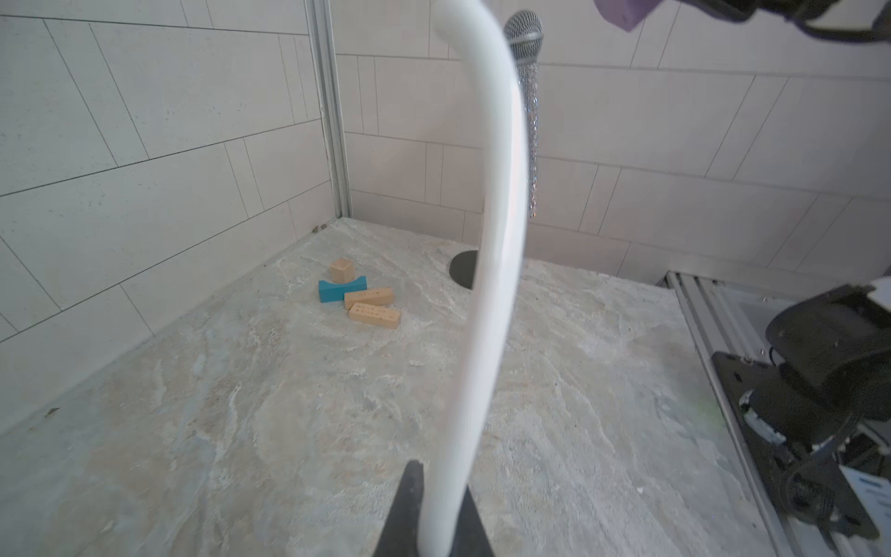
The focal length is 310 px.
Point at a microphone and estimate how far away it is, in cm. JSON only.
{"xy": [524, 35], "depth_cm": 36.1}
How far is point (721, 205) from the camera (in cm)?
53.2
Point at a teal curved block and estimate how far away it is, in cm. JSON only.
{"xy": [332, 291], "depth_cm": 48.2}
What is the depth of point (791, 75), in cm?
42.9
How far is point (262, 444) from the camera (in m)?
0.314
